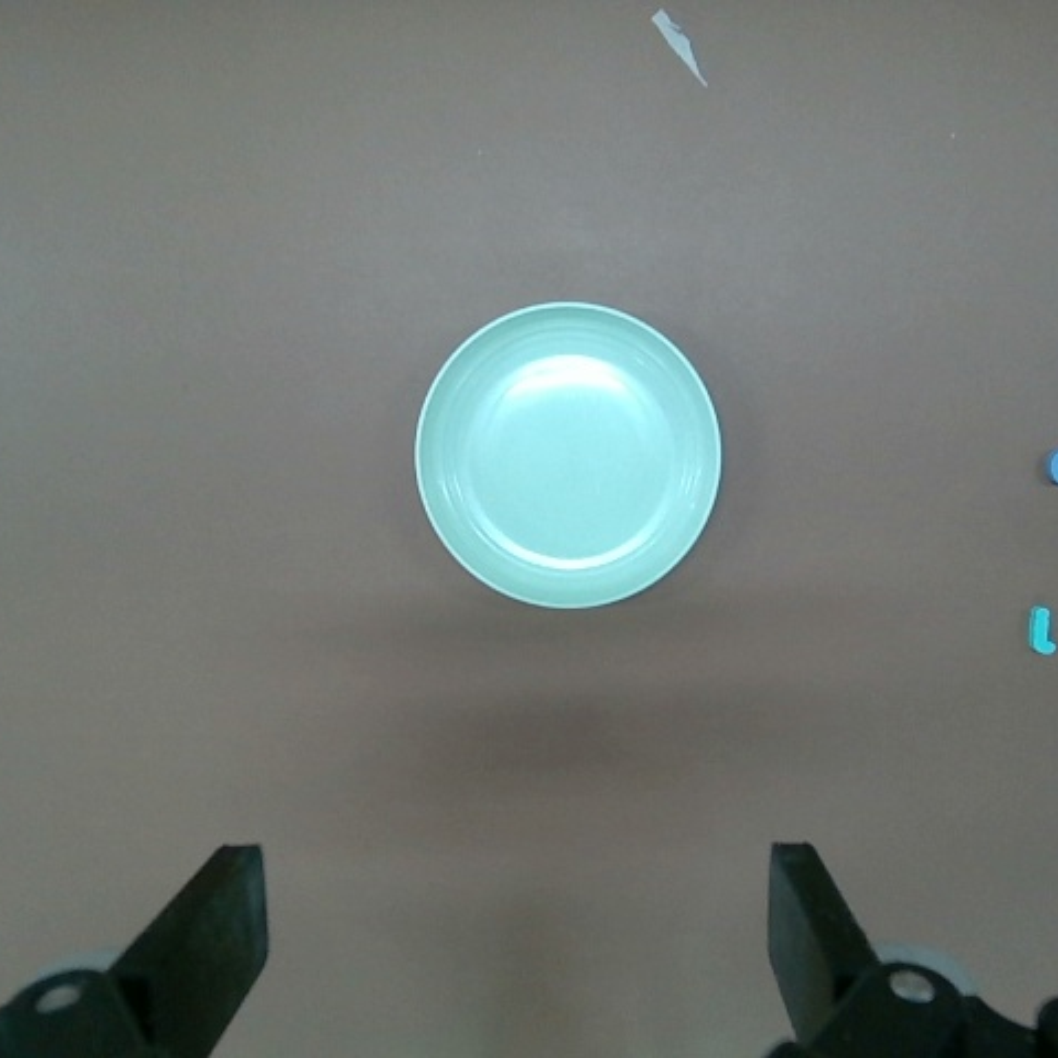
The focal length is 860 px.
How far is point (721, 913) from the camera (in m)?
0.622
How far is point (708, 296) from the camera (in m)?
0.557
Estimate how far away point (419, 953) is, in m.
0.635
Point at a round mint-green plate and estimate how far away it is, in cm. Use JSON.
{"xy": [569, 450], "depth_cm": 57.1}
